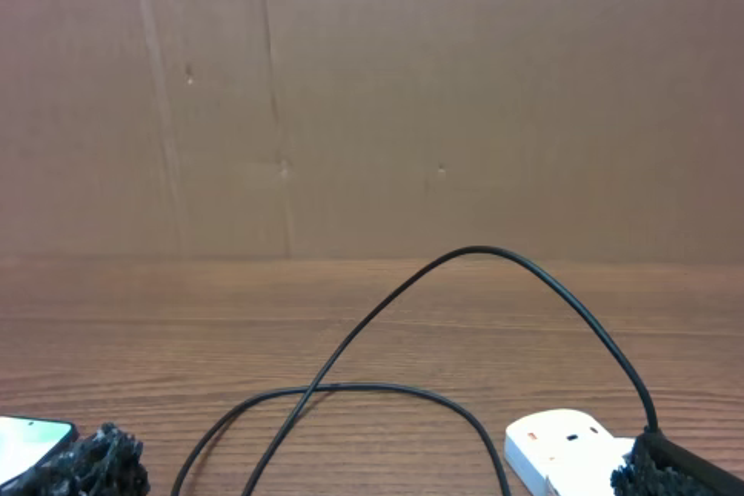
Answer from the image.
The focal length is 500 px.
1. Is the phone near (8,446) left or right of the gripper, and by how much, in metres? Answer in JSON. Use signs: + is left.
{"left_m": 0.265}
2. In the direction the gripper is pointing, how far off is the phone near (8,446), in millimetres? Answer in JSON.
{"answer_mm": 189}
